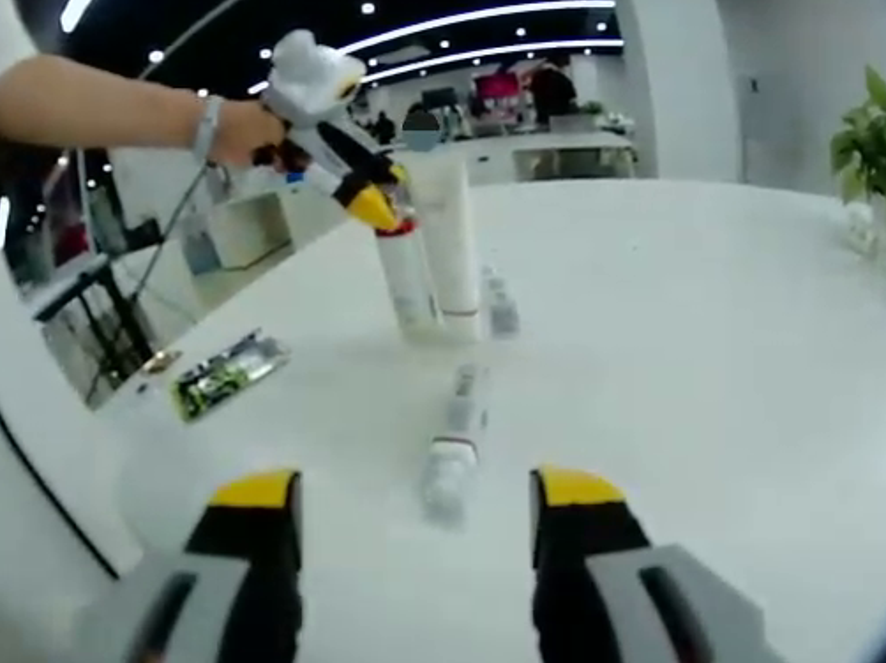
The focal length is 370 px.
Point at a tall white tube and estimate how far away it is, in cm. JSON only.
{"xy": [440, 177], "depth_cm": 30.6}
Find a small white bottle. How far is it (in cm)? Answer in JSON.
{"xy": [452, 464], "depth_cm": 21.4}
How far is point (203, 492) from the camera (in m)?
0.25
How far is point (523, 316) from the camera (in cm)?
39.4
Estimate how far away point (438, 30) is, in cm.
436.9
